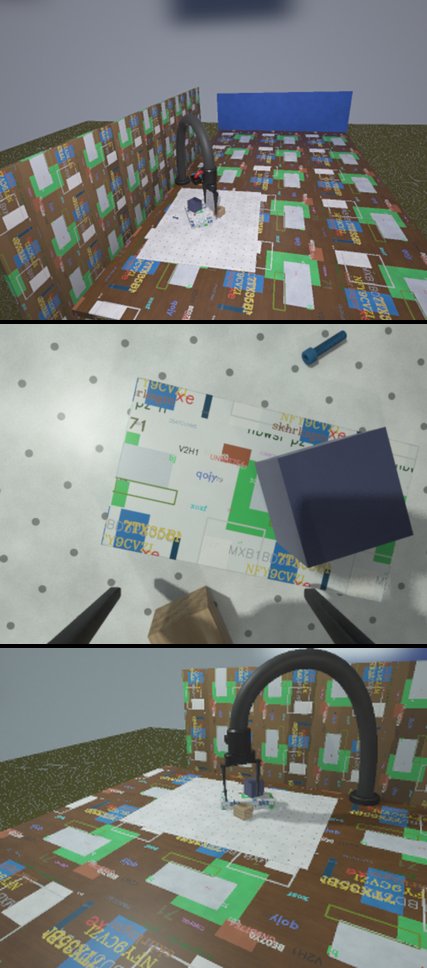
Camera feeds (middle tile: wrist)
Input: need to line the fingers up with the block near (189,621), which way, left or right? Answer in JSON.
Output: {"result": "left"}
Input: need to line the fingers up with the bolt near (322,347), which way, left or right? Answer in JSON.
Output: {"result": "right"}
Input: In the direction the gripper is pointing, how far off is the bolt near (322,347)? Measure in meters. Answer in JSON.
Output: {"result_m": 0.04}
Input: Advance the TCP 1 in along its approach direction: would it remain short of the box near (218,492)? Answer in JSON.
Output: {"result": false}
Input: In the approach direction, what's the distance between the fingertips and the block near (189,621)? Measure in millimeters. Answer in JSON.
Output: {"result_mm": 8}
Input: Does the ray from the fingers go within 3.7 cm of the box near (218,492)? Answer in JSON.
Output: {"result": false}
